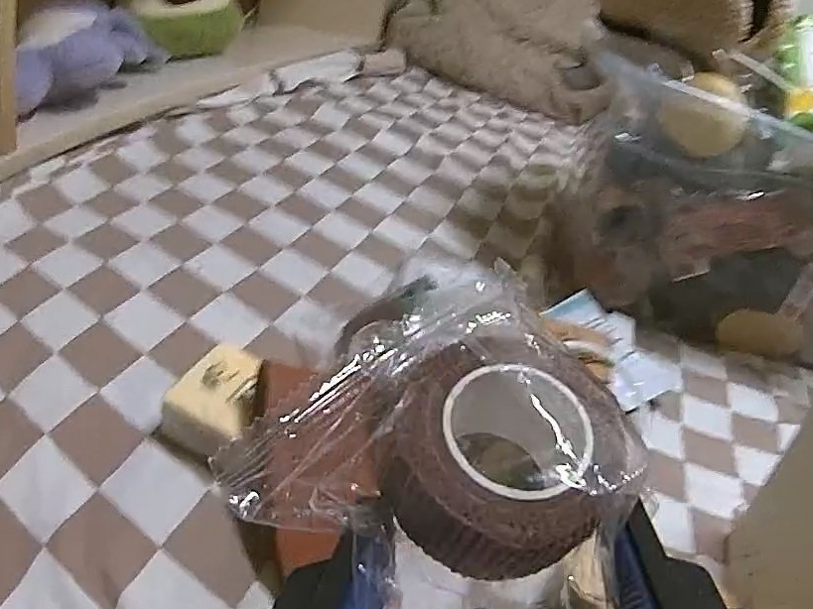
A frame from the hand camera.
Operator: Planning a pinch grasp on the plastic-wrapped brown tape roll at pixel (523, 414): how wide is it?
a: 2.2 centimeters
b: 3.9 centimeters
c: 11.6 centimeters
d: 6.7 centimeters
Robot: b: 3.9 centimeters
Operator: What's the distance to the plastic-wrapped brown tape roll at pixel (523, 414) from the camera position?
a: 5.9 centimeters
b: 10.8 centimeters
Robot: b: 10.8 centimeters
